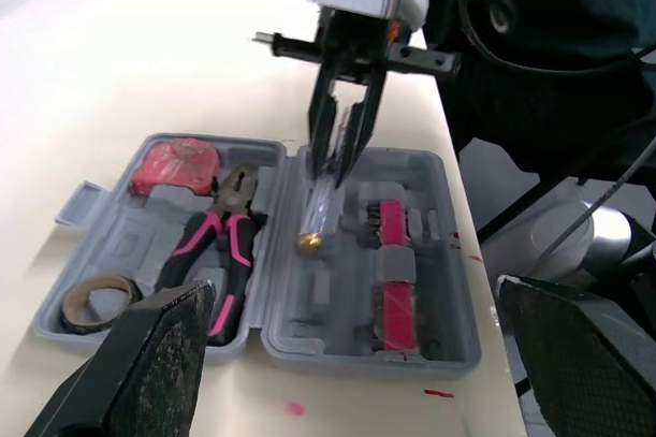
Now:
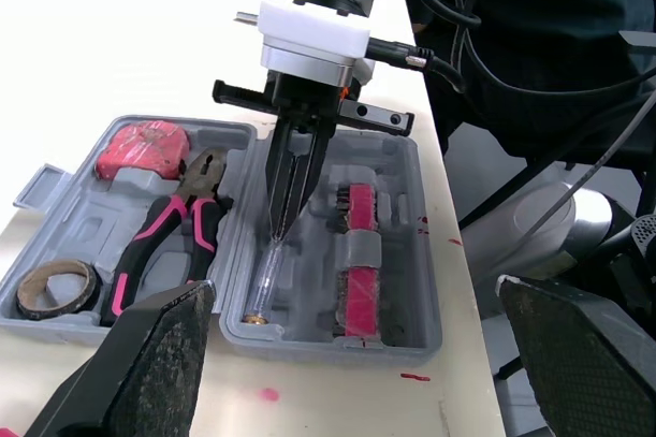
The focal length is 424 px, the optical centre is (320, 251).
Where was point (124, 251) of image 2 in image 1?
[163, 267]
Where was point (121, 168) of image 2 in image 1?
[156, 185]
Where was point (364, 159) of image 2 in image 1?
[392, 175]
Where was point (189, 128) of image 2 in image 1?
[220, 146]
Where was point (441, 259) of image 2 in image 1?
[473, 274]
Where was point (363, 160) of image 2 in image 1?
[391, 176]
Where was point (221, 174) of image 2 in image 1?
[253, 191]
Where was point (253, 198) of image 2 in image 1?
[287, 213]
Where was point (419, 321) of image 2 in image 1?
[456, 335]
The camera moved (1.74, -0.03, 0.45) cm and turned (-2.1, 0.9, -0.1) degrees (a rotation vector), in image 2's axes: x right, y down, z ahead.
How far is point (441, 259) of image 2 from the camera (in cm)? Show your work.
In image 1: (473, 274)
Lens distortion: small
With the camera's turn undone = (473, 274) rotated by (2.1, -0.9, 0.1) degrees = (465, 259)
Disparity in x = 465 - 441 = 24 px
Pixels from centre = 465 - 320 = 145 px
Depth = (focal length * move right - pixels from centre * move ahead) / disparity = (424 * 1.74 - 145 * 0.45) / 24 = (737.76 - 65.25) / 24 = 672.51 / 24 = 28.0 cm
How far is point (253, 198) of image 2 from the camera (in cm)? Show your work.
In image 1: (287, 213)
Lens distortion: small
With the camera's turn undone = (287, 213) rotated by (2.1, -0.9, 0.1) degrees = (280, 197)
Disparity in x = 280 - 253 = 27 px
Pixels from centre = 280 - 320 = -40 px
Depth = (focal length * move right - pixels from centre * move ahead) / disparity = (424 * 1.74 - (-40) * 0.45) / 27 = (737.76 - (-18)) / 27 = 755.76 / 27 = 28.0 cm
